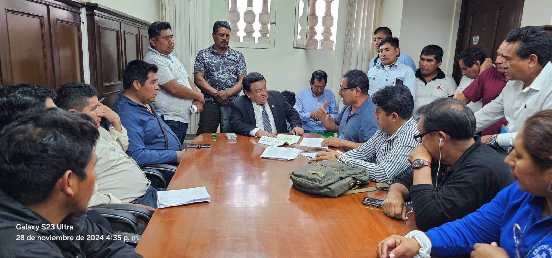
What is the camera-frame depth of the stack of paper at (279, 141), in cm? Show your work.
Edge pixels: (258, 142), (300, 137)
Physical size across the view ≈ 38.2 cm
Apparent size = √((300 - 258)² + (142 - 137)²) = 42 px
Focal length ≈ 350 px
Depth = focal length × physical size / apparent size = 350 × 38.2 / 42 = 318.3 cm
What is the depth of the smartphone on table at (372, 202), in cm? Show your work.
Edge pixels: (362, 200), (382, 204)
Physical size across the view ≈ 10.6 cm
Apparent size = √((382 - 362)² + (204 - 200)²) = 20 px
Depth = focal length × physical size / apparent size = 350 × 10.6 / 20 = 185.5 cm
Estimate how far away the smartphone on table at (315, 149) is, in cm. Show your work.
Edge pixels: (304, 149), (325, 149)
Physical size across the view ≈ 17.4 cm
Apparent size = 325 - 304 = 21 px
Depth = focal length × physical size / apparent size = 350 × 17.4 / 21 = 290.0 cm
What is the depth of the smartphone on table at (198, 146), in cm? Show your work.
Edge pixels: (186, 145), (210, 146)
Physical size across the view ≈ 19.7 cm
Apparent size = √((210 - 186)² + (146 - 145)²) = 24 px
Depth = focal length × physical size / apparent size = 350 × 19.7 / 24 = 287.3 cm
